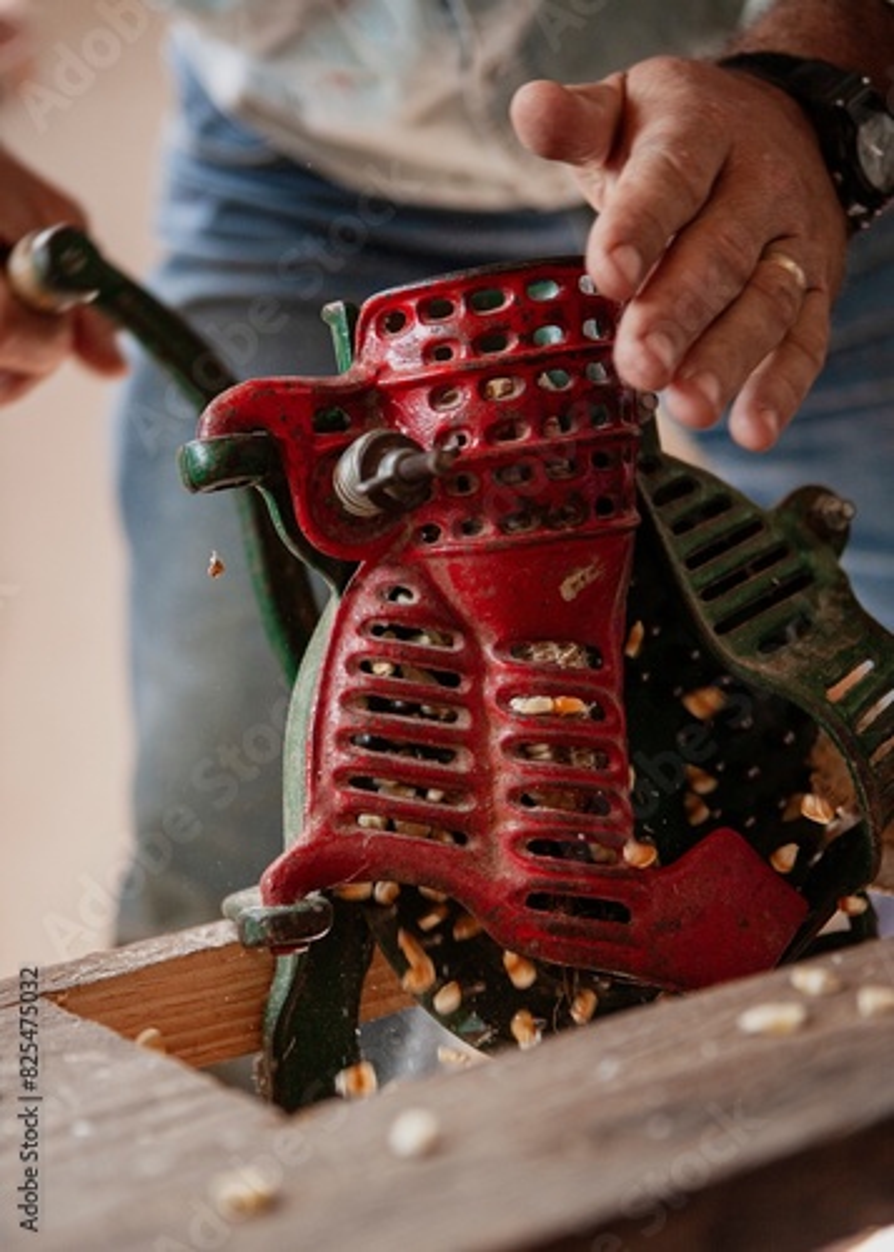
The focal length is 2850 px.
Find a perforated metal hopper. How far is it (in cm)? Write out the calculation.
Position in the image: (554, 664)
Endpoints: (366, 304), (712, 980)
Span in pixels = sqrt((712 - 366)^2 + (980 - 304)^2) = 759 px
Actual span ≈ 25.9 cm
Distance = focal length * actual span / span in pixels = 2850 * 25.9 / 759 = 97.3 cm
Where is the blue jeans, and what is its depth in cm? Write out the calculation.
Position in the image: (169, 534)
Endpoints: (154, 932), (304, 174)
Span in pixels = sqrt((304 - 154)^2 + (932 - 174)^2) = 773 px
Actual span ≈ 39.5 cm
Distance = focal length * actual span / span in pixels = 2850 * 39.5 / 773 = 145.6 cm
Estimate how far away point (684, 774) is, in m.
1.025
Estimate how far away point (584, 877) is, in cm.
95.8
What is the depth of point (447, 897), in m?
0.979
